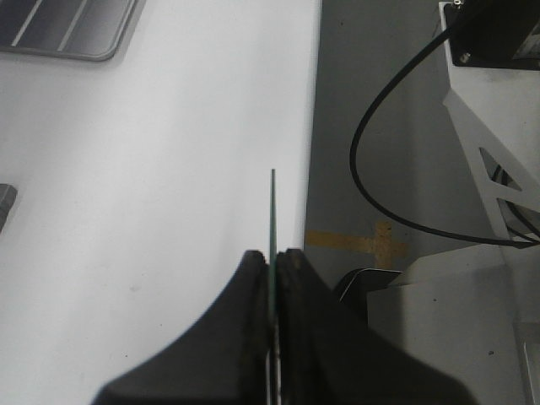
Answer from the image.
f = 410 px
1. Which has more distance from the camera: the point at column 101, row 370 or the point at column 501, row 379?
point at column 501, row 379
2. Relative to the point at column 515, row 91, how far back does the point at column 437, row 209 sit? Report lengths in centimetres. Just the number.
74.0
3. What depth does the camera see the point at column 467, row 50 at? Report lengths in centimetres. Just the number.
38.1
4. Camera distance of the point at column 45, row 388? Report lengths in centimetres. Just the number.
25.6
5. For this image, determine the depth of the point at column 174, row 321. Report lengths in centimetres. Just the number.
27.6
